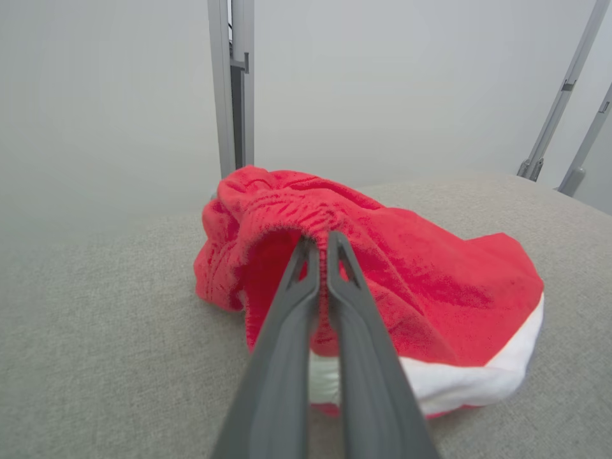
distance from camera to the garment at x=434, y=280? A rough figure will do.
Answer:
It's about 19cm away.
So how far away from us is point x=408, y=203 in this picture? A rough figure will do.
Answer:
Point x=408, y=203 sits about 40cm away.
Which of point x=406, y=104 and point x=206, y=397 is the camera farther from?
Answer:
Point x=406, y=104 is the more distant one.
